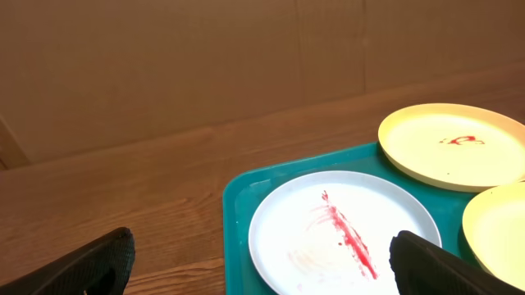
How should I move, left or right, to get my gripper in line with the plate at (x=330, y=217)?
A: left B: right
B
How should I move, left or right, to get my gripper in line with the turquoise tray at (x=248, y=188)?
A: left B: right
A
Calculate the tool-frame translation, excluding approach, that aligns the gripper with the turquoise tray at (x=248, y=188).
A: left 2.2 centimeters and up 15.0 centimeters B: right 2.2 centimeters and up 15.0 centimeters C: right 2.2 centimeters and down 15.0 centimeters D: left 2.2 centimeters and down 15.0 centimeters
D
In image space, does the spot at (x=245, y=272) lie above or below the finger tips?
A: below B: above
A
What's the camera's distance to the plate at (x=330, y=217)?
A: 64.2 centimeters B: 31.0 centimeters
B
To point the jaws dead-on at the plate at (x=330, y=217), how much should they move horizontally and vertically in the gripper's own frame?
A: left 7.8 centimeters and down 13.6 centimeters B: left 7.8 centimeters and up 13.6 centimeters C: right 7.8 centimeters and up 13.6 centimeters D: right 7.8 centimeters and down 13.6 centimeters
D
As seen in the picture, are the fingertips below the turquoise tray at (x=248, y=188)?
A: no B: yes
B
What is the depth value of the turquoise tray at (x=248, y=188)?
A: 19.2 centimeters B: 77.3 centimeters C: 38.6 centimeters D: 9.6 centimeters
C
